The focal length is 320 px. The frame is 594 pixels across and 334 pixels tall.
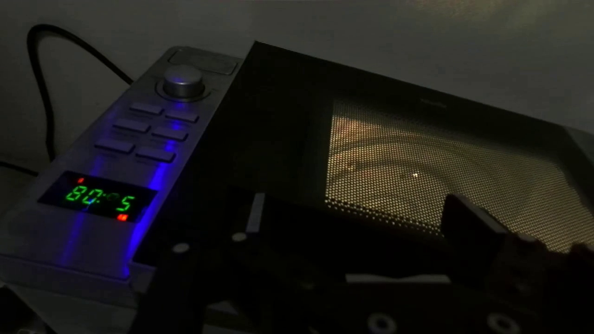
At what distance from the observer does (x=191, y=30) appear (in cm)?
32.5

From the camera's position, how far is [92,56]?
1.186 ft

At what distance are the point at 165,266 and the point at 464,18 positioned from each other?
315mm

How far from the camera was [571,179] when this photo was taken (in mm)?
320

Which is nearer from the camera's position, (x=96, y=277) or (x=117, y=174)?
(x=96, y=277)

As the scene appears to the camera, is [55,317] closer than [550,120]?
Yes

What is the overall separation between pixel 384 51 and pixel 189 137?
20.8 centimetres

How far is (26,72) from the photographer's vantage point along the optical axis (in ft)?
1.279

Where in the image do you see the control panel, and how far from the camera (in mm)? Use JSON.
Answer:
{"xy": [132, 153], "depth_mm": 206}

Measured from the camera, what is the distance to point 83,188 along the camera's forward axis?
0.182 meters

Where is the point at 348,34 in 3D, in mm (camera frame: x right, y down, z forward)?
(55, -128, 307)

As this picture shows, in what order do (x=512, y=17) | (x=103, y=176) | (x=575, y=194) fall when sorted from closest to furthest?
(x=103, y=176) → (x=512, y=17) → (x=575, y=194)

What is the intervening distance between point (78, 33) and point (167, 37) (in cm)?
10.2

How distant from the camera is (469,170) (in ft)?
1.113

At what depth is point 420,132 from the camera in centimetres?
32.8

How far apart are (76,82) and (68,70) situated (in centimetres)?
1.6

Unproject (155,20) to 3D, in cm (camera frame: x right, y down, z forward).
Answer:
(-13.9, -14.9, 32.3)

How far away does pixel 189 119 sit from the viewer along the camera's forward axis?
9.36 inches
